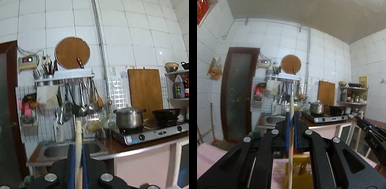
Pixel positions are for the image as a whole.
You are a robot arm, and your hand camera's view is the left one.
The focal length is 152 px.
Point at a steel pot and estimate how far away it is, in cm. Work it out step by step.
Location: (129, 117)
Edges: (129, 107), (129, 129)
Size in the image = 129 − 107 = 22 px
True size ≈ 18.1 cm
Distance = focal length × true size ÷ size in the image = 152 × 18.1 ÷ 22 = 125.1 cm
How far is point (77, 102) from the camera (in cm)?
146.9
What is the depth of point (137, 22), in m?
1.607
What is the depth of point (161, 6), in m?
1.642
